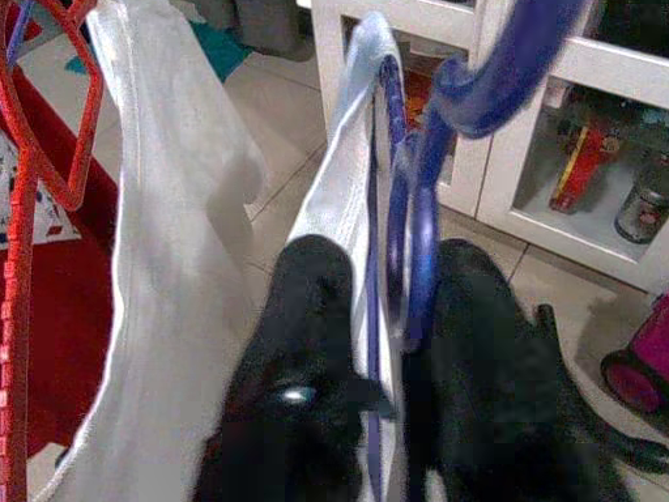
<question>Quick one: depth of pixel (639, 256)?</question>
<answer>91.4 centimeters</answer>
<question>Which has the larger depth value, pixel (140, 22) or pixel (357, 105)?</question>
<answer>pixel (140, 22)</answer>
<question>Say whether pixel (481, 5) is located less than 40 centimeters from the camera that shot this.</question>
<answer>nope</answer>
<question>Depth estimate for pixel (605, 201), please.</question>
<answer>98.8 centimeters</answer>
